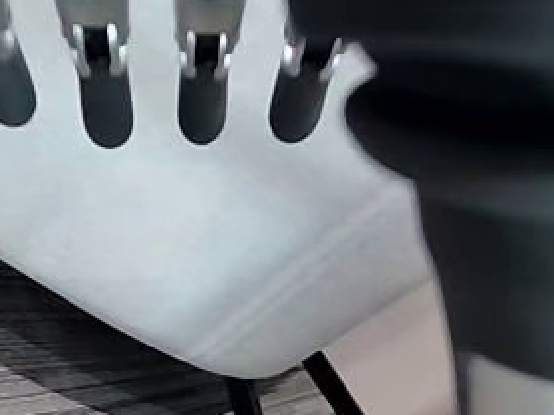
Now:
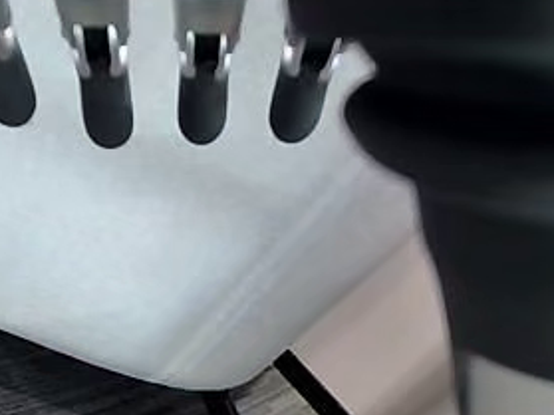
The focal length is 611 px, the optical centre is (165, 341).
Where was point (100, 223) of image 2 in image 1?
[150, 181]
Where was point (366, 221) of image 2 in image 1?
hidden
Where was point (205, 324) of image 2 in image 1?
[243, 306]
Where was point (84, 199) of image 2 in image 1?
[138, 153]
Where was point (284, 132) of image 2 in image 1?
on the gripper
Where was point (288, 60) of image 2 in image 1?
on the gripper
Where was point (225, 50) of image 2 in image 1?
on the gripper
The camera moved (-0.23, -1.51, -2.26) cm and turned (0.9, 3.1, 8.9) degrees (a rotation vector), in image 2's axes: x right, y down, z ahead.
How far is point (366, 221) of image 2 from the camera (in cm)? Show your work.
Same point in image 1: hidden, so can't triangulate
Depth by eye ≈ 57.3 cm
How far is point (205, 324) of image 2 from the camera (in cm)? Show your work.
Same point in image 1: (243, 306)
Lens distortion: small
With the camera's turn undone = (243, 306) rotated by (-0.9, -3.1, -8.9) degrees = (204, 307)
Parallax in y = 307 - 324 = -17 px
Pixels from centre = 307 - 341 = -34 px
Depth = (focal length * move down - pixels from centre * move ahead) / parallax = (611 * (-1.51) - (-34) * (-2.26)) / (-17) = (-922.61 - 76.84) / (-17) = -999.45 / (-17) = 58.8 cm
